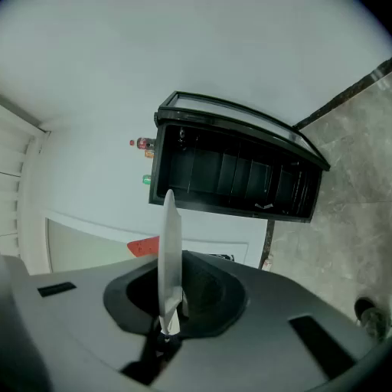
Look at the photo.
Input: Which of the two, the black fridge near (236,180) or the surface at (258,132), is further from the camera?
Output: the black fridge near (236,180)
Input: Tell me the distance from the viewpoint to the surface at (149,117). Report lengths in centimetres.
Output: around 70.1 centimetres
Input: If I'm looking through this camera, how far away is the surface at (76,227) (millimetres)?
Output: around 726 millimetres
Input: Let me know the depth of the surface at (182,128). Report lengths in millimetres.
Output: around 482 millimetres
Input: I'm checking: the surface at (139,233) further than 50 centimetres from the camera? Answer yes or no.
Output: yes
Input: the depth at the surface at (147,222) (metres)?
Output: around 0.817 metres
